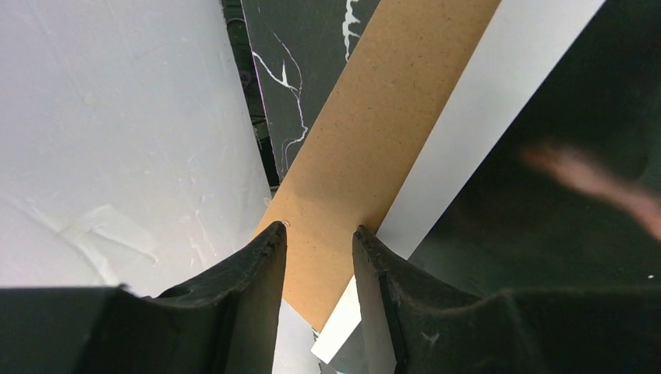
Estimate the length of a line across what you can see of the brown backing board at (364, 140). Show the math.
Real size ≈ 3.9 cm
Opposite edges: (319, 116), (411, 166)
Apparent size = sqrt((411 - 319)^2 + (166 - 116)^2) = 105 px
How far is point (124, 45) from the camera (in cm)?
16.1
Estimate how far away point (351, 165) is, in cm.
13.1
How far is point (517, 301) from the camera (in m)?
0.033
